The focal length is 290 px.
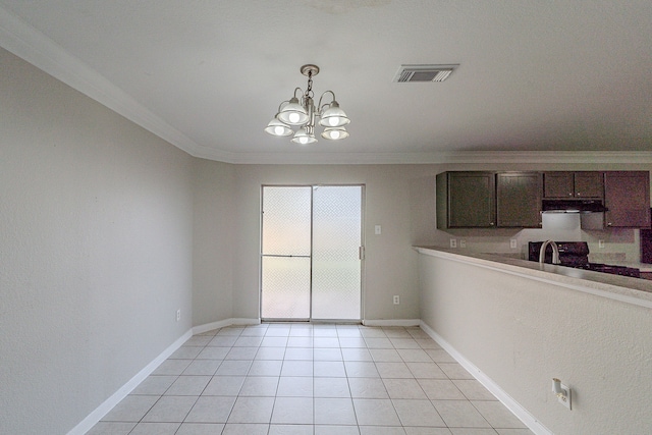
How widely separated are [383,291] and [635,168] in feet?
12.9

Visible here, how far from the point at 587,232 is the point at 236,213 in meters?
4.91

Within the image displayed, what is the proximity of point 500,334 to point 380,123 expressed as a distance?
7.07 ft

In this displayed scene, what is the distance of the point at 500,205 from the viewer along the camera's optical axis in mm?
3779

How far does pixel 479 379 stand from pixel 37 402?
3.22m

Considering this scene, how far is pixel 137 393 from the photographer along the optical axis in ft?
8.05

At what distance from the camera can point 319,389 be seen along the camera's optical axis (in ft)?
8.27

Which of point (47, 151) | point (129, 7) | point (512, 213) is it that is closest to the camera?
point (129, 7)

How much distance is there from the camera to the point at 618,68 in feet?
6.25

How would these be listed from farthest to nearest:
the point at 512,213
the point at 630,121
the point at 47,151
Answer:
the point at 512,213
the point at 630,121
the point at 47,151

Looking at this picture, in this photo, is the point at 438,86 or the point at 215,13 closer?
the point at 215,13

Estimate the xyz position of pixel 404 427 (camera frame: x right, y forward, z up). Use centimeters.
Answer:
(55, 206, -147)

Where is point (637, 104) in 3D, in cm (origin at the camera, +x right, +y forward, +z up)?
(260, 246, 95)

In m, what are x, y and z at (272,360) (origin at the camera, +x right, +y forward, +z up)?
(-0.56, 3.05, -1.48)

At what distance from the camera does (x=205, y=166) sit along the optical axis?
12.9ft

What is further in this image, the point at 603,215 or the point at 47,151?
the point at 603,215

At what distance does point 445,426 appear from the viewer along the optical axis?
81.7 inches

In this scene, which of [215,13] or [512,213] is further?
[512,213]

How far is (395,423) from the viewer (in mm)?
2104

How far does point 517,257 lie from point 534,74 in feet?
9.58

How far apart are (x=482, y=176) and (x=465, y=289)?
1.62m

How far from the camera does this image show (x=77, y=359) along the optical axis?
1951 millimetres

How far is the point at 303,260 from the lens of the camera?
14.0 ft
